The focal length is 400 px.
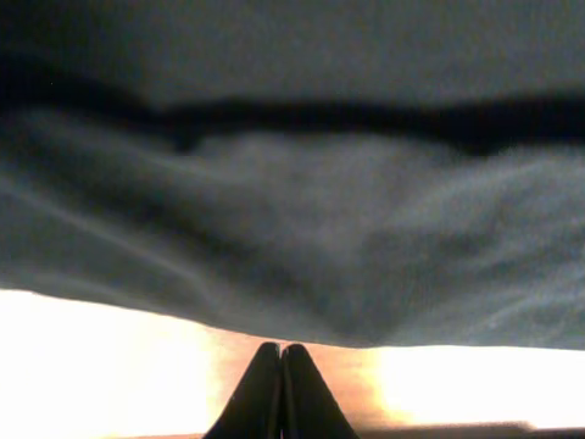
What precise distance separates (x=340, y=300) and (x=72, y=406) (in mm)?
215

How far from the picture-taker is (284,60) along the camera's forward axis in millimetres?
132

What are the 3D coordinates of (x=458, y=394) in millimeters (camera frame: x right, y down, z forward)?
(104, 110, 250)

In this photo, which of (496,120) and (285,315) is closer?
(496,120)

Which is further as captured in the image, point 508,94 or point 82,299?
point 82,299

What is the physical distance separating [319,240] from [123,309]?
0.115 metres

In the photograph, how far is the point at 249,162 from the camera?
15.3 cm

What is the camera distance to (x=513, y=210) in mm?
168

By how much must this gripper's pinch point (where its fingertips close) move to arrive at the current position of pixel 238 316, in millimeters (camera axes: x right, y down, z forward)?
(-24, 14, 102)

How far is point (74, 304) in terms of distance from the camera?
210mm

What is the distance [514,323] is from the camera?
0.659 feet

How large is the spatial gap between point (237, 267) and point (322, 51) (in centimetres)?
10.1

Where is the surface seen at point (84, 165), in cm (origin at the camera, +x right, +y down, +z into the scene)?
(-8.3, -2.2, 15.6)

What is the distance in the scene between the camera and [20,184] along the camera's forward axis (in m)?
0.158

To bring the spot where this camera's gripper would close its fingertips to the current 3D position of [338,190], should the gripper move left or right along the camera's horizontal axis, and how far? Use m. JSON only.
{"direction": "right", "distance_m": 0.022}

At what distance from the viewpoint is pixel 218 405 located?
0.868ft

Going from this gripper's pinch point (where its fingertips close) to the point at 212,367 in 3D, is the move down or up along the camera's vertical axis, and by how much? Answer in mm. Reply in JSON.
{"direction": "down", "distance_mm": 56}

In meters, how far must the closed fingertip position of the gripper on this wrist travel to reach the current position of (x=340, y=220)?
0.088

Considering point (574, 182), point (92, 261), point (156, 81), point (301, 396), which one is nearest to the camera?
point (301, 396)

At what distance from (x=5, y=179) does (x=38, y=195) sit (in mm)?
13

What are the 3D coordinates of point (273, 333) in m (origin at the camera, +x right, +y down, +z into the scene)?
(-0.010, 0.059, 0.203)

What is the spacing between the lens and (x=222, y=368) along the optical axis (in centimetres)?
24.0

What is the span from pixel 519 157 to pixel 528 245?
0.047 m

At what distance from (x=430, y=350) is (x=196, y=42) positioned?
19.7 centimetres

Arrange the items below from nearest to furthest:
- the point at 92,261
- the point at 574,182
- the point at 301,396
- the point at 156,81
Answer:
the point at 301,396
the point at 156,81
the point at 574,182
the point at 92,261

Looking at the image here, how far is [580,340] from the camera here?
0.688 ft

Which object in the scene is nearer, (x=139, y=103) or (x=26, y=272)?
(x=139, y=103)
